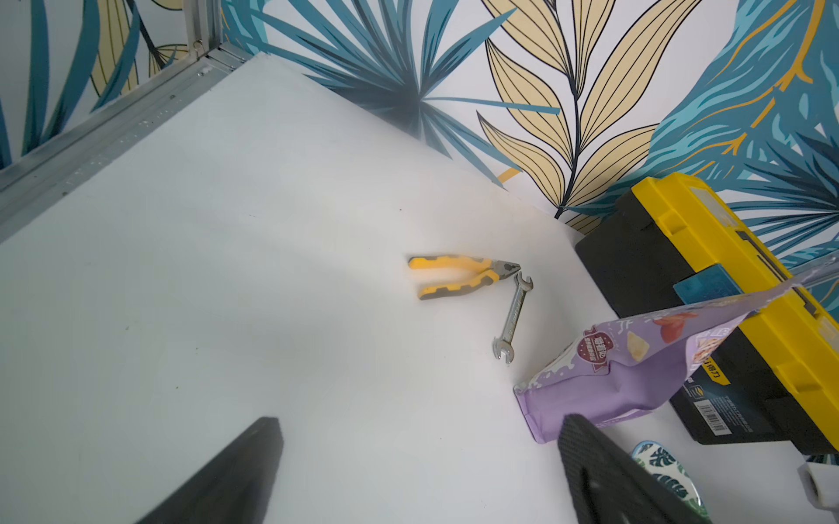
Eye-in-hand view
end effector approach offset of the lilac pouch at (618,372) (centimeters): 12
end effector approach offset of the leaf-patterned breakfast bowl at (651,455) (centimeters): 13
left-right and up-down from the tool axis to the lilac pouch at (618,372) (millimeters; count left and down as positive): [-169, 104]
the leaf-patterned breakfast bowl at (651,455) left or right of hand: right
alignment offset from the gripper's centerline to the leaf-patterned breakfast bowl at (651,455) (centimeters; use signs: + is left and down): [-25, 22]
